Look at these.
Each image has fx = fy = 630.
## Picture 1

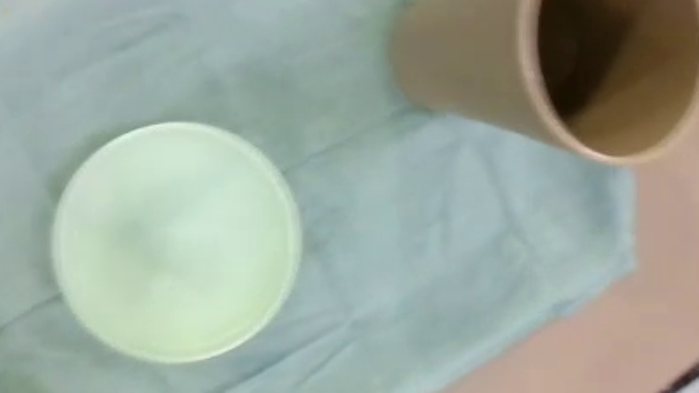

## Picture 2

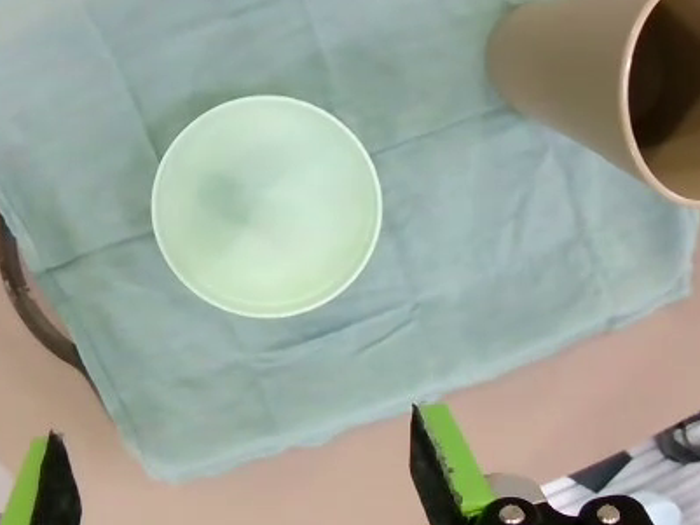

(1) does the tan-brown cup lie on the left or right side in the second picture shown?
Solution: right
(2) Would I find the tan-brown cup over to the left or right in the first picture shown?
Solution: right
